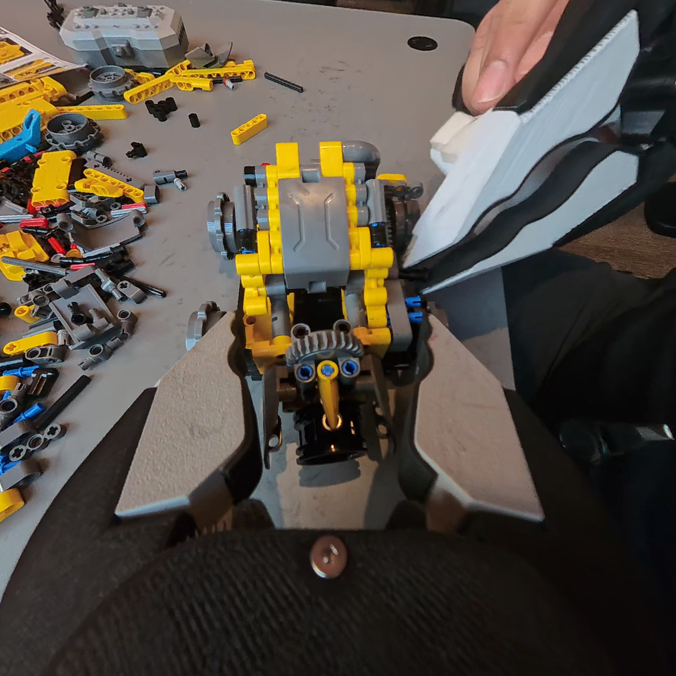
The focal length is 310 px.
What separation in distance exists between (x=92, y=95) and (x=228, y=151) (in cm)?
16.0

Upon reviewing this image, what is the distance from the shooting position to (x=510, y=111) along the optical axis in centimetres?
10.9

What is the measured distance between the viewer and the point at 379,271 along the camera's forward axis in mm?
121

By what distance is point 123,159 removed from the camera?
25.0cm

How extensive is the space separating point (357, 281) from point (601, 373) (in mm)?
219

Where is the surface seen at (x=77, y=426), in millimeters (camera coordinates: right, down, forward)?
(-135, 46, 155)

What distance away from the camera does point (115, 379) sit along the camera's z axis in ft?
0.548

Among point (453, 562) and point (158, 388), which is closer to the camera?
point (453, 562)

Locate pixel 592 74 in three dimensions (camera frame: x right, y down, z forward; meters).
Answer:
(0.085, -0.088, 0.106)

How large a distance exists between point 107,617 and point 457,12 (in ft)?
3.991

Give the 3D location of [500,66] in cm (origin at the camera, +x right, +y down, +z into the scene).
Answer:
(6.6, -11.0, 12.7)

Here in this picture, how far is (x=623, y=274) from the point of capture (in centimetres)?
33.7

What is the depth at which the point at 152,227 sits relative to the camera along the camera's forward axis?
0.219 meters

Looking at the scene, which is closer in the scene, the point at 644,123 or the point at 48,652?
the point at 48,652

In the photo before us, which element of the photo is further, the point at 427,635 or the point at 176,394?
the point at 176,394

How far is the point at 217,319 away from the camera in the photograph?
13.7 centimetres

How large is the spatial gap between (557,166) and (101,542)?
197mm

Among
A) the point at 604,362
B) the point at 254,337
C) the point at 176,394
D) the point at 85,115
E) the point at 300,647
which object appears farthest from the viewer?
the point at 85,115

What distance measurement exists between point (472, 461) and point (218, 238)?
15.7cm

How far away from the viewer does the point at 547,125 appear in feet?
0.366

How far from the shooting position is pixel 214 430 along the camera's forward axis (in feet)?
0.245

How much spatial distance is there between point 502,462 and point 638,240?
63.55 inches

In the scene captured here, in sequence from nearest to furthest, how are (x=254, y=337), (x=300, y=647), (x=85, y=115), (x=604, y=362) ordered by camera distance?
(x=300, y=647)
(x=254, y=337)
(x=604, y=362)
(x=85, y=115)
